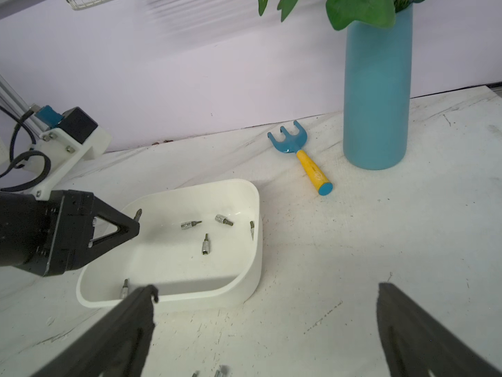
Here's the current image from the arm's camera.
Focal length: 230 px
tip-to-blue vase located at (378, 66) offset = right 14.1 cm, up 6.1 cm, forward 24.8 cm
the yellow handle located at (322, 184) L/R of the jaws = right
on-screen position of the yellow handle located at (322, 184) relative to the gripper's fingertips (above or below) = above
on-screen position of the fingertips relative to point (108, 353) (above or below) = above
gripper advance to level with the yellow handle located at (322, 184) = 25.2 cm
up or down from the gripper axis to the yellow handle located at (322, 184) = down
